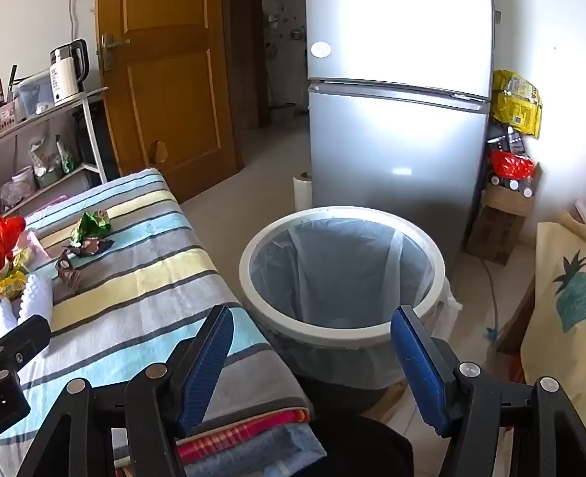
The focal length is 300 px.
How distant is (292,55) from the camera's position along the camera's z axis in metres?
3.244

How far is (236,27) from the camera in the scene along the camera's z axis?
237.8cm

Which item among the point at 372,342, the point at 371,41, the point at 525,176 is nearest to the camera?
the point at 372,342

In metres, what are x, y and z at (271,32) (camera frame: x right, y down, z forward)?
(-0.283, -2.389, 2.835)

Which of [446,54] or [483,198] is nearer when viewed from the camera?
[446,54]

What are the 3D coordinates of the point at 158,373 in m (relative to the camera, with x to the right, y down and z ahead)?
(-0.039, 0.038, 0.072)

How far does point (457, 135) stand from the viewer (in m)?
0.572

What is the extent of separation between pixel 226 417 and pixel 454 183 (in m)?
0.692

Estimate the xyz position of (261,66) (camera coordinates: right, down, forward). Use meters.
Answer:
(-0.360, -1.819, 2.746)

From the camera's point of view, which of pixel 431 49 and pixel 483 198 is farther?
pixel 483 198

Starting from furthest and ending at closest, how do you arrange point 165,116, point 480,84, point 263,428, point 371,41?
point 165,116, point 371,41, point 480,84, point 263,428

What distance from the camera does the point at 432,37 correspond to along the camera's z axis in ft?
1.590

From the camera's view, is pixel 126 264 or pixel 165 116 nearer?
pixel 126 264

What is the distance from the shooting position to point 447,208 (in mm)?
678

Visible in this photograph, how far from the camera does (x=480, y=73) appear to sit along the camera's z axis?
467mm

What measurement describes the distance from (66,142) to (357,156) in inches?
55.83

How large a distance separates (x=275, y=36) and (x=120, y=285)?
3.588 m

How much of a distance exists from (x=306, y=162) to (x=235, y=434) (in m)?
1.962

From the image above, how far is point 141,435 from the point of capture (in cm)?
5.0

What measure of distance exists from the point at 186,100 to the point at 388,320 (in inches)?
58.23

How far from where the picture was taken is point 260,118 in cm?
299.5

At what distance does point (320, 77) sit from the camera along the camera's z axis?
708 mm

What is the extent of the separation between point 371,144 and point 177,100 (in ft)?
3.705
